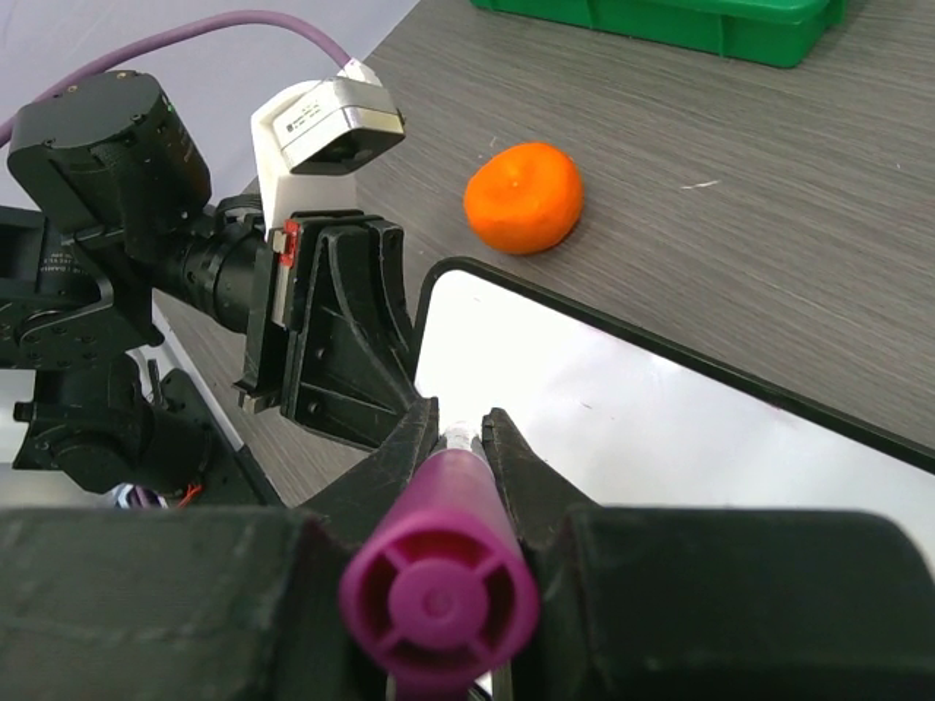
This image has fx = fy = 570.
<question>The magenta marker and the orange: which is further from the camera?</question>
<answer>The orange.</answer>
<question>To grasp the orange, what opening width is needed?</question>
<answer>About 8.2 cm.</answer>
